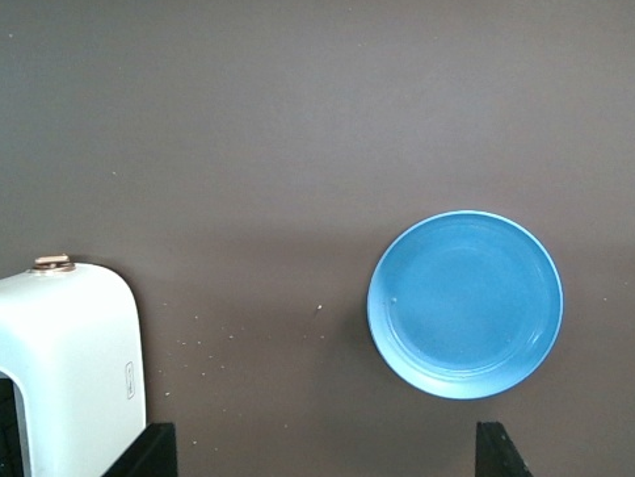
What's the sideways correction so the jaws line up with the blue plate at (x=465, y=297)?
0.120 metres to the right

Tell me the sideways offset of the toaster relative to the end effector.
0.241 metres to the left

How far forward until the jaws are level with the blue plate?
about 0.368 metres

What distance separates the toaster from the camera?
about 0.393 metres

